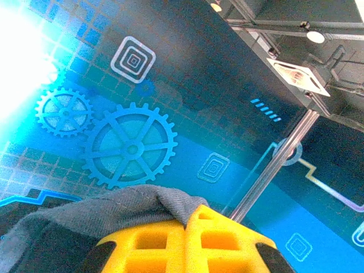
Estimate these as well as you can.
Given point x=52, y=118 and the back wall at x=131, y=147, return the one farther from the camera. The back wall at x=131, y=147 is the more distant one.
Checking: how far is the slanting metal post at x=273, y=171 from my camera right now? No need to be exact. Looks like 945 mm.
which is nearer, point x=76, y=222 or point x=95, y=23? Point x=76, y=222.
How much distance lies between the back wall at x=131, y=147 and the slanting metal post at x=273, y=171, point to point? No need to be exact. Around 628 mm.
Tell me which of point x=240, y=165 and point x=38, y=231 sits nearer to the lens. I'd say point x=38, y=231.
